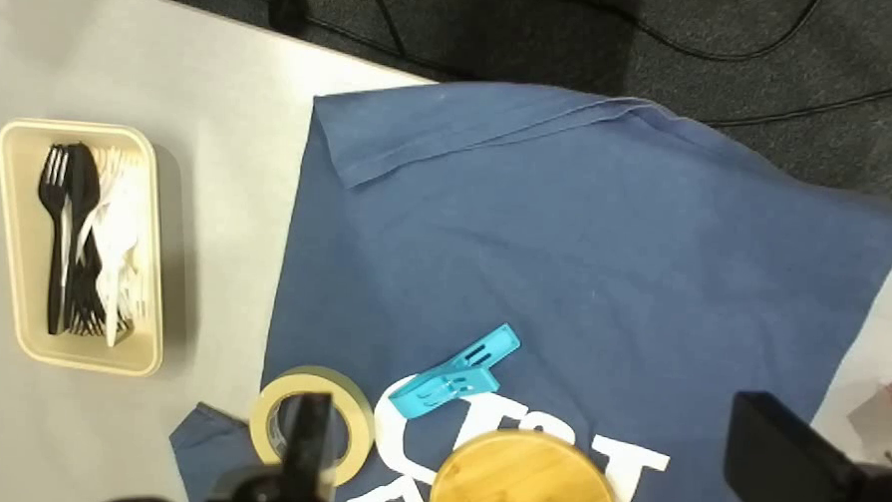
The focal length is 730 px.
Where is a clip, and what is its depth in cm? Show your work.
Location: (452, 374)
Endpoints: (401, 413), (518, 347)
Apparent size = √((518 - 401)² + (413 - 347)²) = 134 px
Physical size ≈ 12.0 cm
Distance from the camera = focal length · physical size / apparent size = 730 · 12.0 / 134 = 65.4 cm
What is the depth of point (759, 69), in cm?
117.3
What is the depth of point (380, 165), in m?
0.58
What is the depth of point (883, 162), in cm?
116.4
